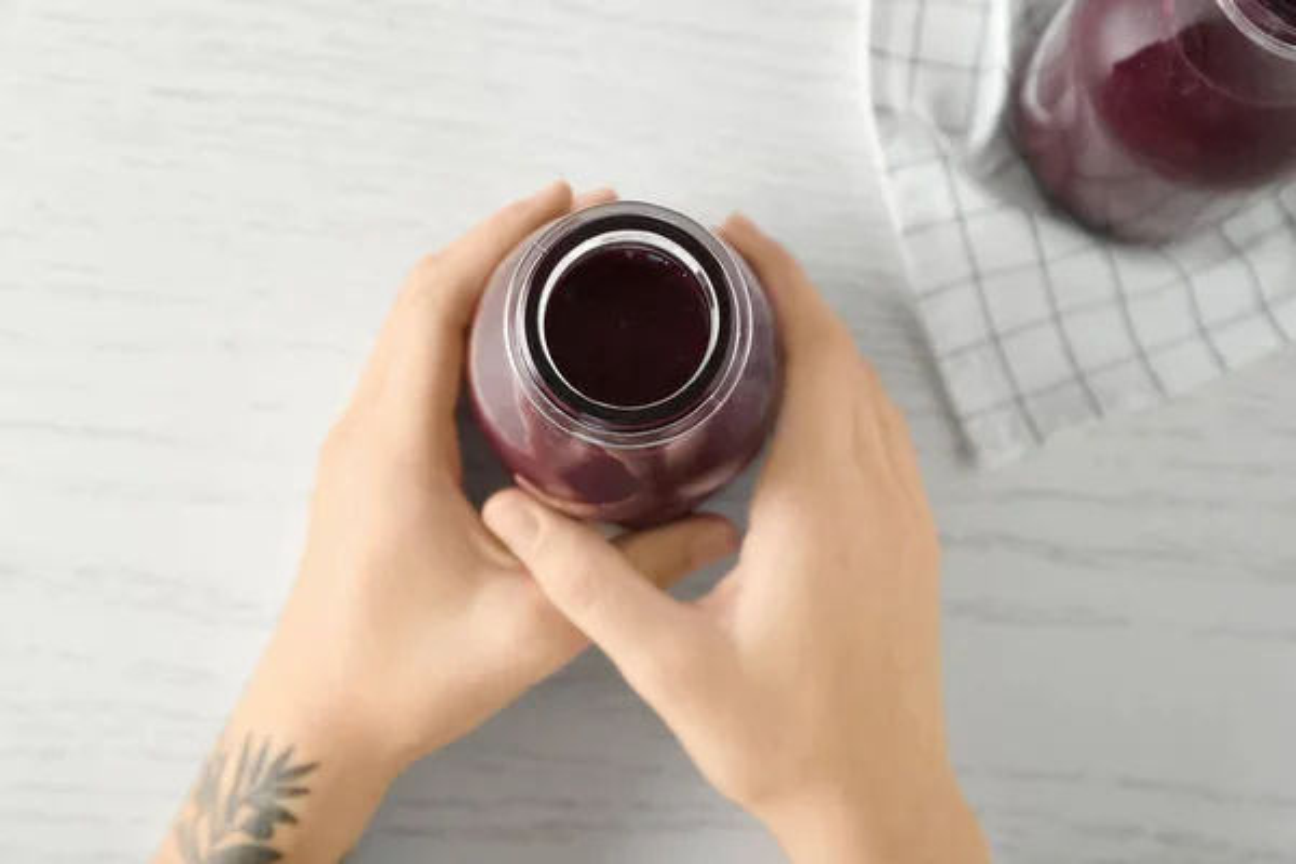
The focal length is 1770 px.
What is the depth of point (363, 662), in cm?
46.7
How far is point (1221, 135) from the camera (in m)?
0.459
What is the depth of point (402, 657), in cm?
46.5
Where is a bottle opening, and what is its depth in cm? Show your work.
Pixel: (627, 322)
Edge pixels: (530, 307), (726, 340)
Apparent size = √((726 - 530)² + (340 - 307)²) = 199 px
Actual size ≈ 4.8 cm
Distance from the camera = focal length · actual size / apparent size = 1770 · 4.8 / 199 = 42.7 cm
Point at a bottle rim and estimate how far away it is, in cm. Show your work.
Pixel: (677, 402)
Edge pixels: (519, 381), (741, 271)
Apparent size = √((741 - 519)² + (381 - 271)²) = 248 px
Actual size ≈ 5.8 cm
Distance from the camera = focal length · actual size / apparent size = 1770 · 5.8 / 248 = 41.4 cm
